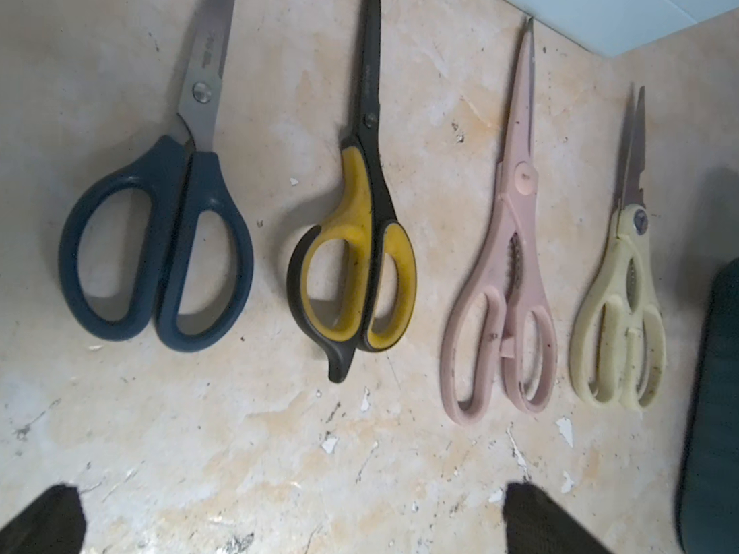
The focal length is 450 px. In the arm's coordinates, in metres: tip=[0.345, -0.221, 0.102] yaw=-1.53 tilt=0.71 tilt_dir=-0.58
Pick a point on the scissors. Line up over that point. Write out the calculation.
Scissors: at (180, 178)
Where the gripper would land: (202, 409)
Error right in the image: about -0.013 m
Error up in the image: about 0.081 m
Image right, in the arm's axes = (cos(yaw), sin(yaw)) = (cos(-1.53), sin(-1.53)) = (0.041, -0.999)
Image up, in the arm's axes = (-sin(yaw), cos(yaw)) = (0.999, 0.041)
Move = error right * image right + error up * image up = -0.013 * (0.041, -0.999) + 0.081 * (0.999, 0.041) = (0.080, 0.016) m
Goal = tip + move = (0.345, -0.221) + (0.080, 0.016) = (0.425, -0.205) m
Distance to move = sqrt(0.080^2 + 0.016^2) = 0.082 m
Lined up before the move (within 0.02 m)? 0.082 >= 0.02, so no
